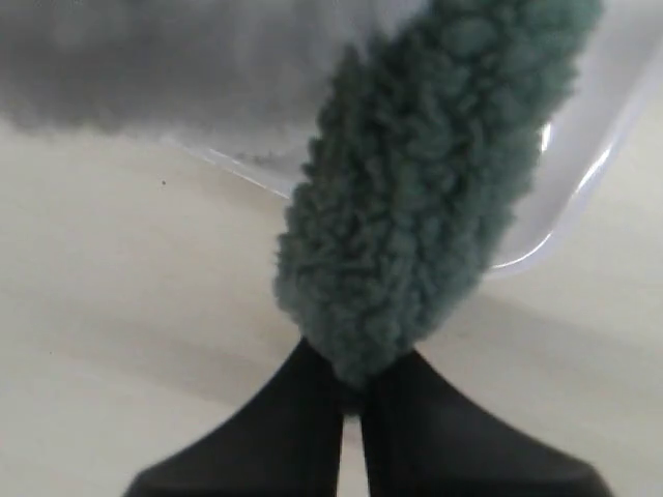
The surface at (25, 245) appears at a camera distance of 0.19 meters.
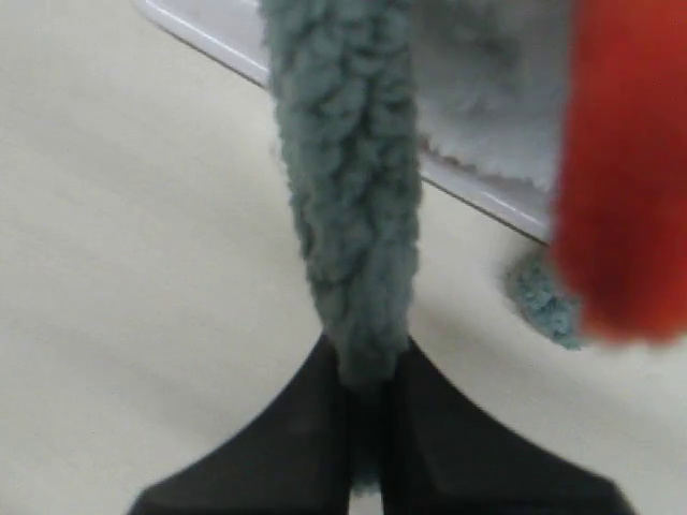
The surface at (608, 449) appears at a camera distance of 0.19 meters.
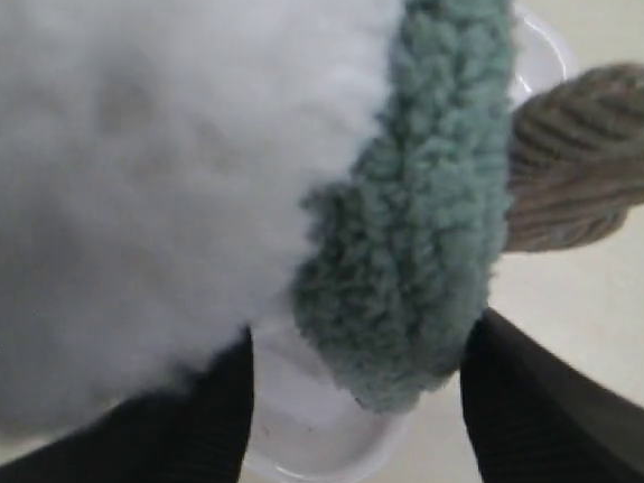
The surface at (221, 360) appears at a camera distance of 0.10 meters.
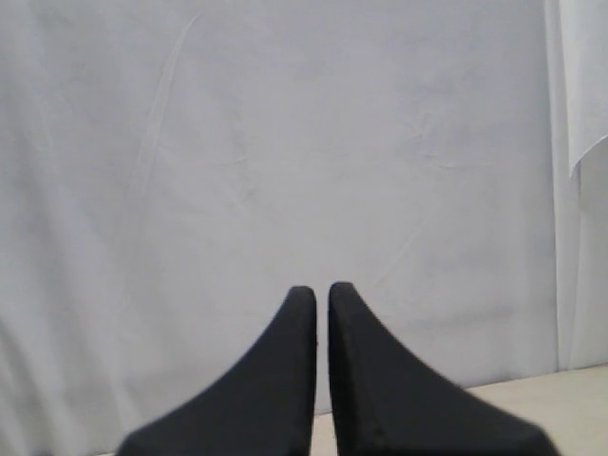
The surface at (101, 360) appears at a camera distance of 0.79 meters.
